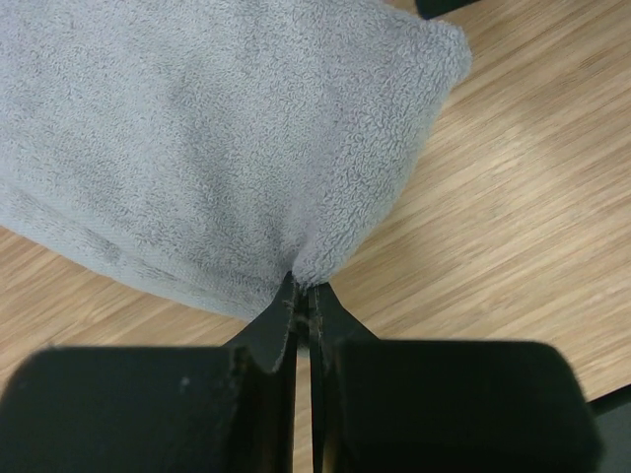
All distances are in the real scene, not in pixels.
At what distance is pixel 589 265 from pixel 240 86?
0.149m

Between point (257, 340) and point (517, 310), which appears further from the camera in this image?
point (517, 310)

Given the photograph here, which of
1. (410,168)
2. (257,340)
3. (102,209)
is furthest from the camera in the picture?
(102,209)

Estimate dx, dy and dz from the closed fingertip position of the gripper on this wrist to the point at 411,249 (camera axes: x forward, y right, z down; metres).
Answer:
(0.003, 0.041, -0.014)

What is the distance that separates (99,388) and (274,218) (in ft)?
0.398

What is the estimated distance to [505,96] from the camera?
0.142m

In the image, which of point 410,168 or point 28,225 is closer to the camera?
point 410,168

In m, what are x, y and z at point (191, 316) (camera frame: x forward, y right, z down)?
(0.164, -0.053, 0.033)

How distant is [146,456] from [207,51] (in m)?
0.148

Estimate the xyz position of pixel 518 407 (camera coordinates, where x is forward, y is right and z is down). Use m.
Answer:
(0.031, 0.016, 0.014)

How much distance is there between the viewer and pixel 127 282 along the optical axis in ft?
0.533

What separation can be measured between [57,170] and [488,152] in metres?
0.171

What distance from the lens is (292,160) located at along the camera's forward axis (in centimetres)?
14.8

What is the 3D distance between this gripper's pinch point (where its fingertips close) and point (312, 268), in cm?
1.9

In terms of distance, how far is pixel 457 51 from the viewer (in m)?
0.120

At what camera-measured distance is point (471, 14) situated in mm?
140

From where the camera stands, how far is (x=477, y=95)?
14.3 cm

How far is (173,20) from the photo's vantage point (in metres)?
0.144

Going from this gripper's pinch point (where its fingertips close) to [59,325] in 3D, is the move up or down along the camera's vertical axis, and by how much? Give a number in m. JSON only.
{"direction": "down", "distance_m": 0.021}

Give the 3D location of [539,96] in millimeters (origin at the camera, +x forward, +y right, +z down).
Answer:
(141, 82, -52)

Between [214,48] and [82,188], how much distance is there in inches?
3.06

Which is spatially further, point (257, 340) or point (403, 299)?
point (403, 299)

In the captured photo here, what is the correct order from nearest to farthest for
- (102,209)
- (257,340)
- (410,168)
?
1. (257,340)
2. (410,168)
3. (102,209)

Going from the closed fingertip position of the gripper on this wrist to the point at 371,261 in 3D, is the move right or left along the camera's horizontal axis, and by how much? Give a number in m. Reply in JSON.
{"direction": "right", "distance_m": 0.025}

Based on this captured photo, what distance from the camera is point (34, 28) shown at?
0.487ft

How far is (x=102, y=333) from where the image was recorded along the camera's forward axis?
0.170 metres

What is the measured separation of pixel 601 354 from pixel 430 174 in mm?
97
